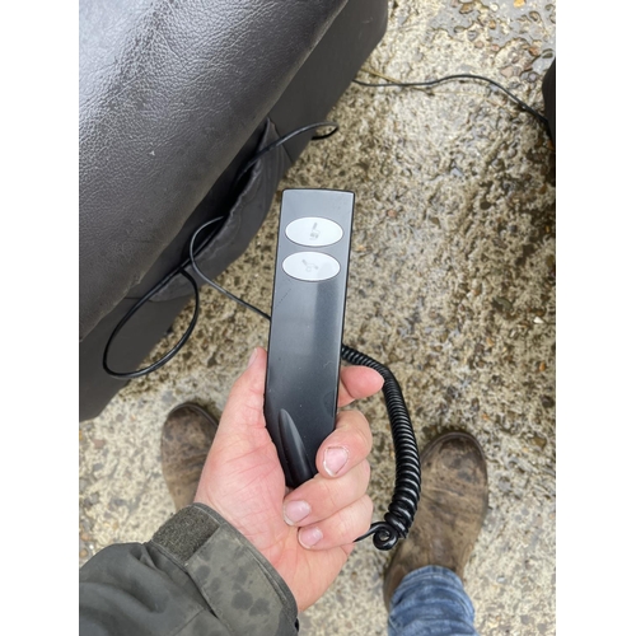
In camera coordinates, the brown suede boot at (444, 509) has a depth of 95.4 centimeters.
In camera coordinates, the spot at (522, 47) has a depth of 92.9 centimeters.
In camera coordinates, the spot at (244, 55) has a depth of 58.8 centimeters.
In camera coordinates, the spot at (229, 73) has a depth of 58.9 centimeters.
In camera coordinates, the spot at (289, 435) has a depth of 70.3 centimeters.
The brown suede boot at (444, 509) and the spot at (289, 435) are 34.0 centimeters apart.
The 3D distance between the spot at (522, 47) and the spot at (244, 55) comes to 47.7 centimeters.
